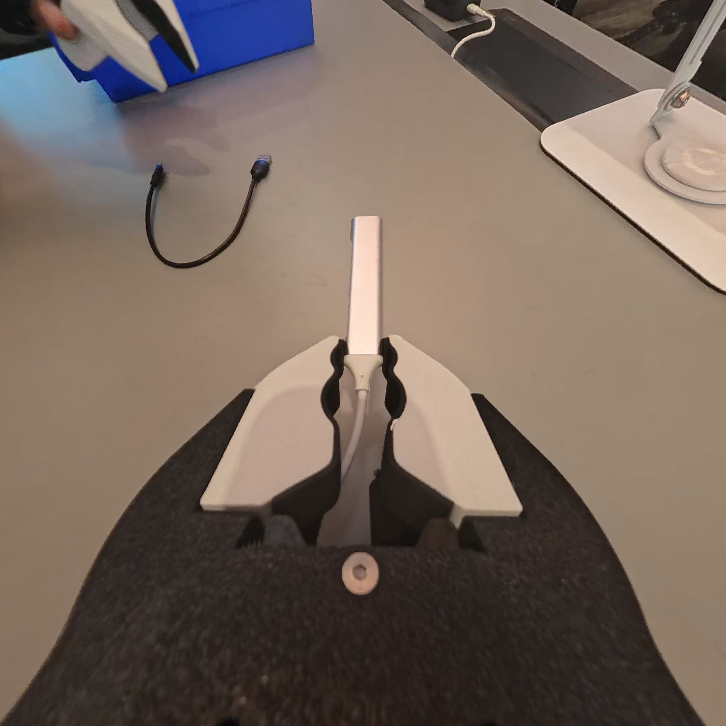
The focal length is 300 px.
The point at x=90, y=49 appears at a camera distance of 206 millimetres.
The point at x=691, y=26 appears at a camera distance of 1587 millimetres.
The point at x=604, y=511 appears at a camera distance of 163 millimetres.
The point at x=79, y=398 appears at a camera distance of 210 millimetres.
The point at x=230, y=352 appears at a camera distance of 218 millimetres.
